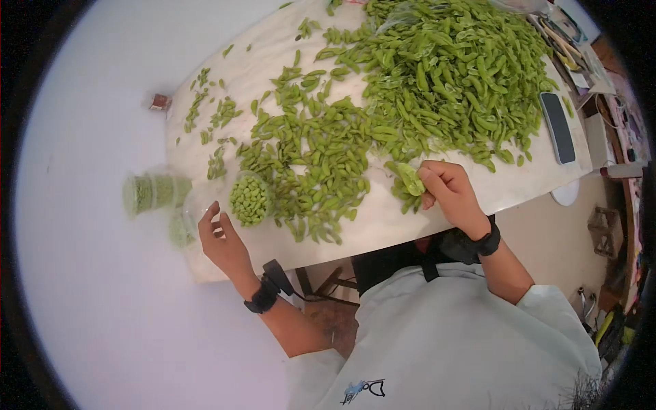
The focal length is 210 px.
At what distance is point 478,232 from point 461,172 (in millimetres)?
84

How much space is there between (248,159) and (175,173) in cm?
31.9

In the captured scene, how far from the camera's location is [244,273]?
12.30 inches

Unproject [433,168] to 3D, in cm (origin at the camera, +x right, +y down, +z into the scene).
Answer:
(11.9, -5.6, 23.5)

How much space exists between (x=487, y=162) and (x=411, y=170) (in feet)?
0.61

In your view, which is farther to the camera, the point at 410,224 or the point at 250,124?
the point at 250,124

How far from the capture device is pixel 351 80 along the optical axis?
34.7cm

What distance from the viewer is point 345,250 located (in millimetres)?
381

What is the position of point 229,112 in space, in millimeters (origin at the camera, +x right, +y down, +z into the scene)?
(-268, -255, 430)

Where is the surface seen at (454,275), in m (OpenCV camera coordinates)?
(0.250, 0.130, 0.384)

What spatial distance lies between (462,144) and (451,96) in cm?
8.3

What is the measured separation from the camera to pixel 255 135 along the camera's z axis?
41.2cm

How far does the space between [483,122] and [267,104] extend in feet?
1.41

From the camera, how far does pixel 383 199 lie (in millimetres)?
360

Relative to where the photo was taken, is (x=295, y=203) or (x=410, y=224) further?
(x=295, y=203)

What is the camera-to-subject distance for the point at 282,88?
378 mm

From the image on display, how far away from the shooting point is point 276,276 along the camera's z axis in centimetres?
35.1

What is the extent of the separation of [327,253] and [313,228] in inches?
2.16

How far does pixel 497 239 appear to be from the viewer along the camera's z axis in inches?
9.07

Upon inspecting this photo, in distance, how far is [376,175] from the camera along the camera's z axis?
0.36m
